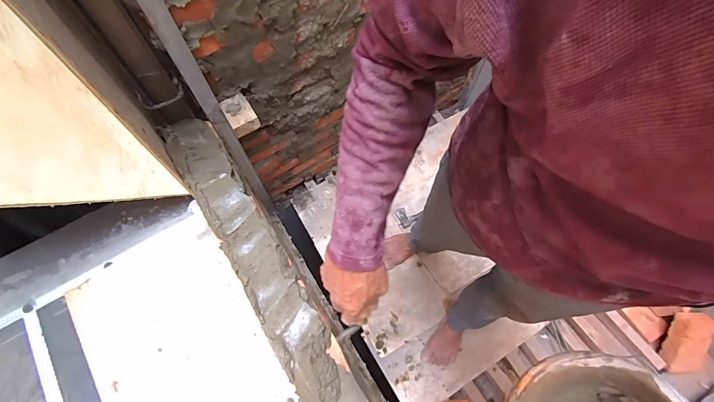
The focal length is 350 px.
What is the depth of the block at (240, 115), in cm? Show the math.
Endpoints: (230, 97), (250, 133)
True size ≈ 9.2 cm
Size in pixels = √((250 − 230)² + (133 − 97)²) = 41 px
Depth = focal length × true size ÷ size in pixels = 350 × 9.2 ÷ 41 = 78.5 cm
